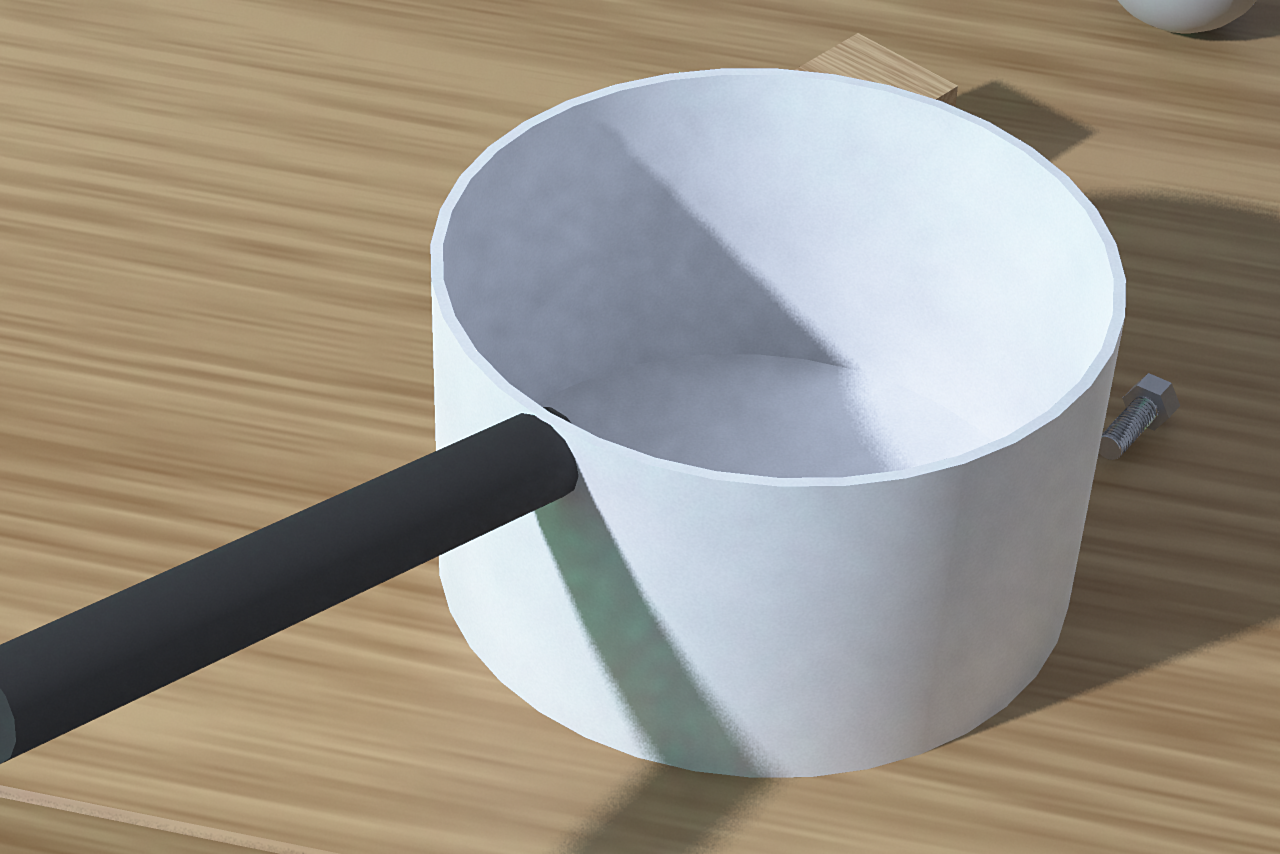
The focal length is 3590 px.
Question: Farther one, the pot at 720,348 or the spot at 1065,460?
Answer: The pot at 720,348 is further.

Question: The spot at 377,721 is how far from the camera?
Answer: Maybe 34.8 inches.

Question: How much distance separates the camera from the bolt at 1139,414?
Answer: The bolt at 1139,414 sits about 38.3 inches away.

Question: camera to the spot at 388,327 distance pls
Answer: The depth is 39.6 inches.

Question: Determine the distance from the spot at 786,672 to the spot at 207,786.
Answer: It comes to 5.6 inches.

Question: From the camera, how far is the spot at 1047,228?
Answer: Its depth is about 36.2 inches.

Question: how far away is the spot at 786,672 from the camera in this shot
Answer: About 33.5 inches from the camera.

